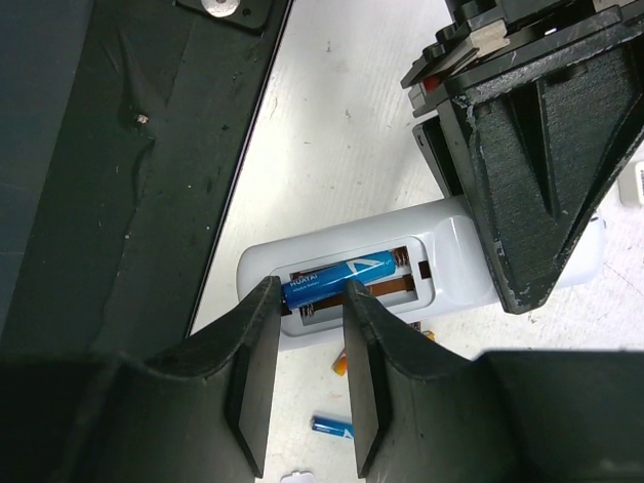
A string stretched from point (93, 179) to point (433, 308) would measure 27.3 cm.
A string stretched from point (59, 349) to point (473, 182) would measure 32.8 cm.
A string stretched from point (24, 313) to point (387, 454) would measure 34.1 cm.
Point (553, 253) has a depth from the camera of 13.9 cm.
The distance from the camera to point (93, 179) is 30.4 cm.
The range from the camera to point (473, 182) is 13.0 cm.
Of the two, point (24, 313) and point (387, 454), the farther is point (24, 313).
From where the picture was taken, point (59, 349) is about 31.1 cm away.
